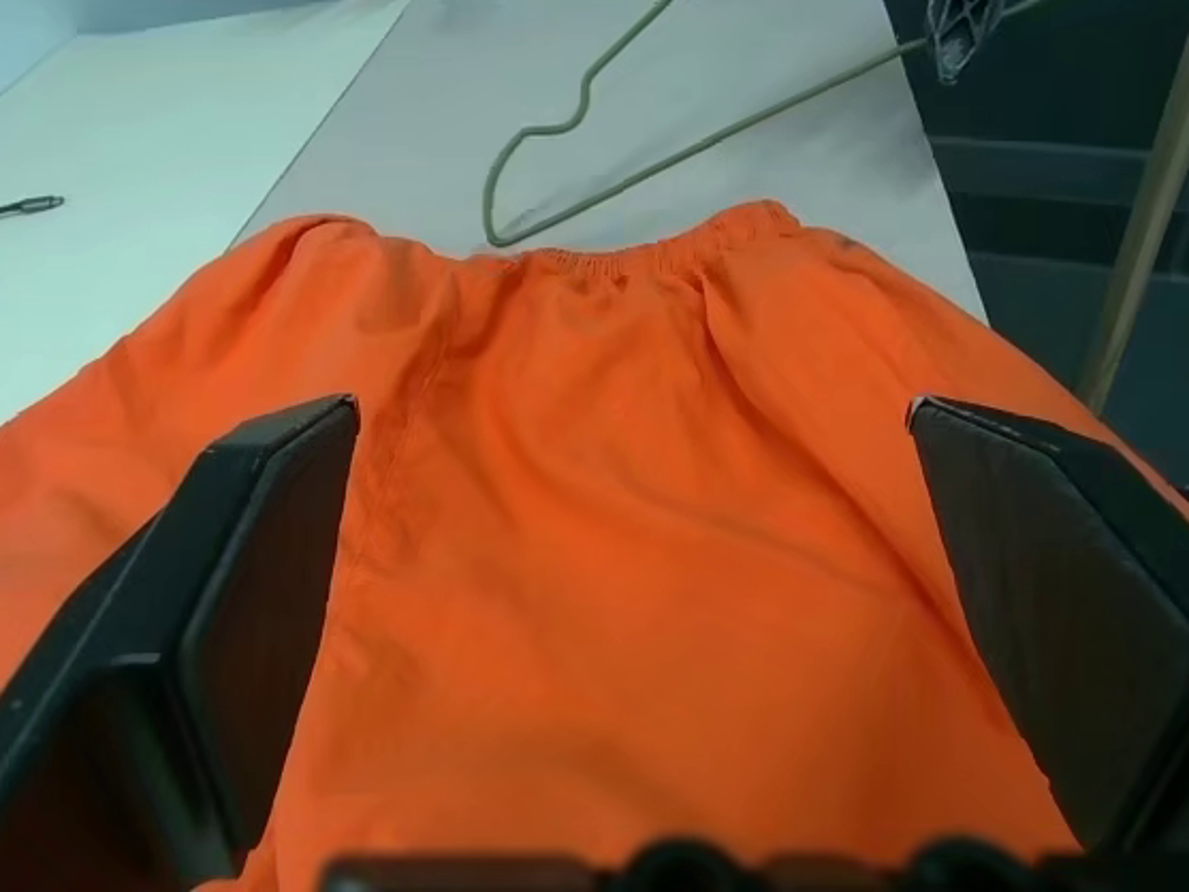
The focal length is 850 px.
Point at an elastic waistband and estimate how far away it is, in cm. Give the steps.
Location: (752, 220)
Edge pixels: (565, 271), (795, 219)
Size in the image = sqrt((795 - 565)**2 + (271 - 219)**2) = 236 px
Real size ~ 10.1 cm
Distance from the camera = focal length * real size / size in the image = 850 * 10.1 / 236 = 36.4 cm
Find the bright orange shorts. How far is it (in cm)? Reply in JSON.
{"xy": [643, 587], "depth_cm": 25.7}
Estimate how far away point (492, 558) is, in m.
0.275
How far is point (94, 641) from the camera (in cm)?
6.2
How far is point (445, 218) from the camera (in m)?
0.479
